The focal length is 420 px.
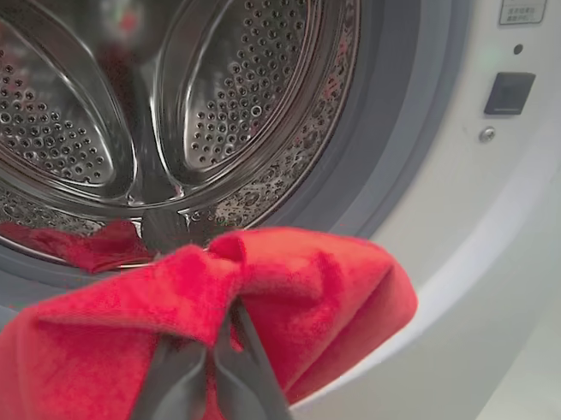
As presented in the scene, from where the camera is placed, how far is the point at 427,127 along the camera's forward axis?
8.40 inches

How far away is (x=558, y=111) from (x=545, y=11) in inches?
1.83

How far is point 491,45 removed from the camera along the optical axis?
0.204m

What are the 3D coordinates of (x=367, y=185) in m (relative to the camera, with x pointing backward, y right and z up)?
(-0.221, 0.042, 0.012)

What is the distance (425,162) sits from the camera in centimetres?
22.1

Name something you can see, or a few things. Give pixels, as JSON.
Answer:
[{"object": "steel drum", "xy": [100, 79]}, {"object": "red garment", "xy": [66, 387]}]

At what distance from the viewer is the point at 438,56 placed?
20.0 centimetres

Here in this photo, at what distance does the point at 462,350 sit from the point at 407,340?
0.142 feet

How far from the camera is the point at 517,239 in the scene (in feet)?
0.803

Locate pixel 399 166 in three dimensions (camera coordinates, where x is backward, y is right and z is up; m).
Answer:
(-0.219, 0.057, 0.020)

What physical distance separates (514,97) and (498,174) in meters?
0.039

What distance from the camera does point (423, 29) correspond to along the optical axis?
19.4cm

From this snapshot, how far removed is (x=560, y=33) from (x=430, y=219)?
3.80 inches

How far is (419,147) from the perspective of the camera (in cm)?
21.7

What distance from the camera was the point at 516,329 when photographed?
0.938 feet
